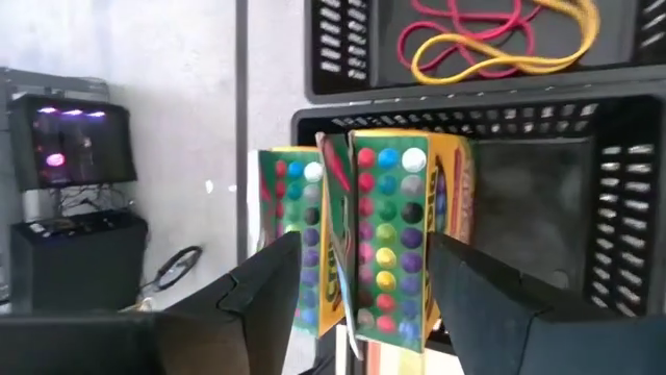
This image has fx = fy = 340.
Estimate the left/right move needed to align the gripper with the yellow-green crayon boxes at pixel column 390, row 240. [centimetres] Tell me briefly.
Answer: About 0.8 centimetres to the right.
camera to the yellow-green crayon boxes at pixel column 390, row 240 distance pls
[centimetres] Answer in a sentence.
Answer: That's 11.1 centimetres.
Report the yellow-green crayon boxes at pixel column 390, row 240's offset above or below the gripper's aim line in the gripper's frame. [centimetres] Answer in a sentence.
Answer: Go 0.2 centimetres up.
